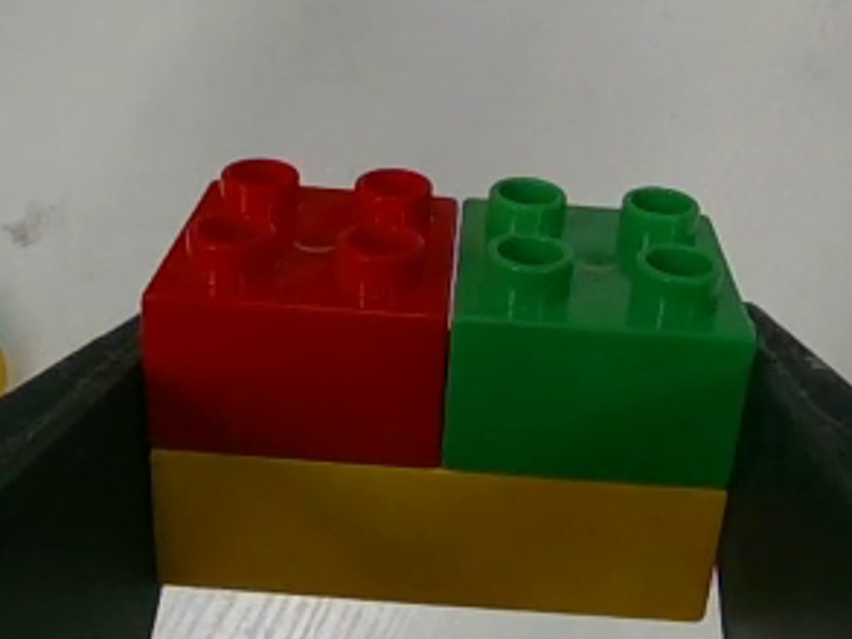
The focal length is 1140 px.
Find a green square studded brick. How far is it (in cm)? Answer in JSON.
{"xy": [606, 341], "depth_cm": 11.7}
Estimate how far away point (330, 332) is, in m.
0.119
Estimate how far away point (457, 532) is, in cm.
12.7
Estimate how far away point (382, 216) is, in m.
0.132
